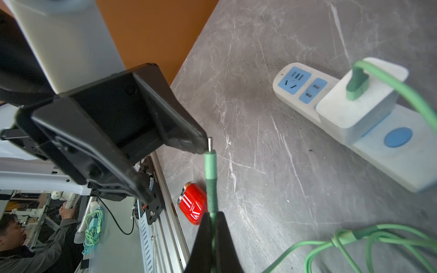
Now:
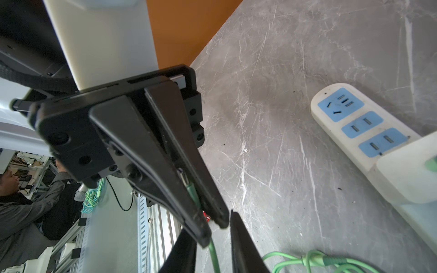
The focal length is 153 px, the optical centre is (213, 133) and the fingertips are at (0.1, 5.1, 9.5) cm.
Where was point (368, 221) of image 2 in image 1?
[337, 170]
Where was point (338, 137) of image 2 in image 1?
[297, 106]
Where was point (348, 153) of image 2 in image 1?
[309, 117]
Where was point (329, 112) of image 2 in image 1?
[287, 88]
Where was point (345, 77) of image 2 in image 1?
[297, 59]
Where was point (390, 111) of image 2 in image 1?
[332, 75]
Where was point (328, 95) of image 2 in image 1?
[284, 75]
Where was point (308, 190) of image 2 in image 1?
[286, 160]
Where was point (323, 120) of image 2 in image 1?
[284, 96]
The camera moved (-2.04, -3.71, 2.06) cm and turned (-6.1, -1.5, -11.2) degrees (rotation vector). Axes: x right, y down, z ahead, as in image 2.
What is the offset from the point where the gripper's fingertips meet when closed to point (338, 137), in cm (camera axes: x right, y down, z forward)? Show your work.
Match in image 1: (297, 106)
Lens distortion: small, but non-square pixels can throw off triangulation
Depth by eye ≈ 18.0 cm
Right of the camera = (x - centre x) × depth / focal length = (338 - 213) × 18.0 / 153 = 14.7 cm
Down from the camera = (y - centre y) × depth / focal length = (137 - 133) × 18.0 / 153 = 0.5 cm
Offset = (right, down, depth) - fingertips = (14.7, 0.5, 18.0) - (0.1, 5.1, 9.5) = (14.6, -4.6, 8.5) cm
Is that point where the fingertips would close? no
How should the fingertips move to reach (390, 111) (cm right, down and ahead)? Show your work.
Match in image 1: (332, 75)
Lens distortion: small
Without the rotation = (332, 75) rotated by (6.1, 1.5, 11.2) degrees = (355, 81)
Shift in x = 355 - 390 = -35 px
Pixels from centre = 355 - 213 = 142 px
Depth = (focal length × move right - pixels from centre × move ahead) / shift = (153 × (-2.04) - 142 × 2.06) / (-35) = (-312.12 - 292.52) / (-35) = -604.64 / (-35) = 17.3 cm
Right of the camera ≈ 20.0 cm
Down from the camera ≈ -2.3 cm
Offset = (right, down, depth) - fingertips = (20.0, -2.3, 17.3) - (0.1, 5.1, 9.5) = (19.9, -7.4, 7.8) cm
Is that point where the fingertips would close? no
